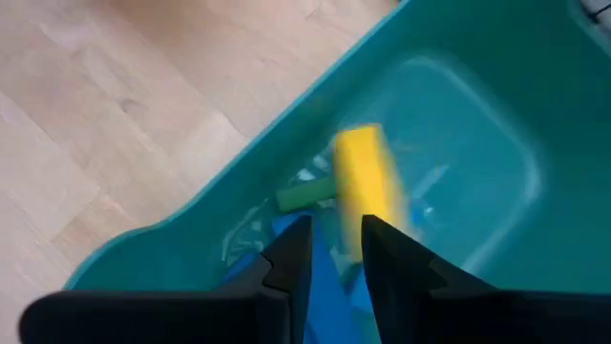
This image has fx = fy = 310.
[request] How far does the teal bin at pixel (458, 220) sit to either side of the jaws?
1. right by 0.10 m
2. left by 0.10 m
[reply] 1
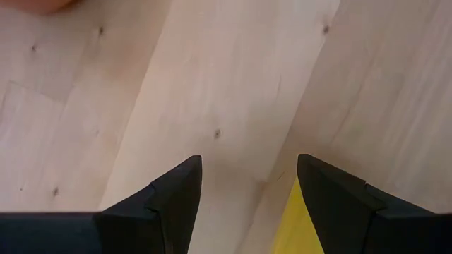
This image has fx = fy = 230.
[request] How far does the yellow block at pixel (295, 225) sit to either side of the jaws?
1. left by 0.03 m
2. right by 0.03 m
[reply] 2
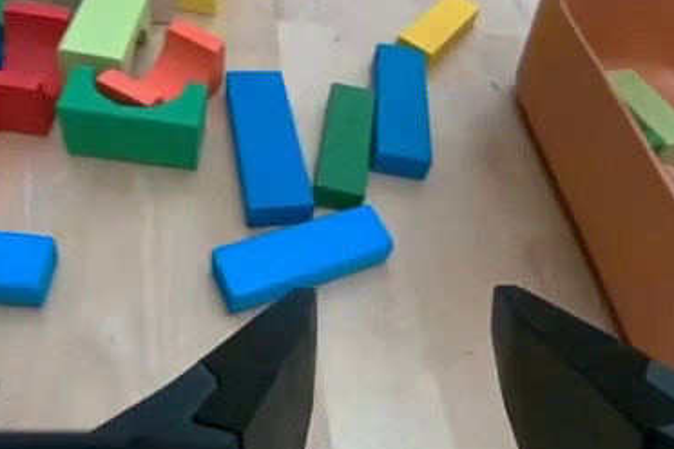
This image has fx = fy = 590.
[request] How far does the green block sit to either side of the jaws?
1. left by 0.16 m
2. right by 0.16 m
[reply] 2
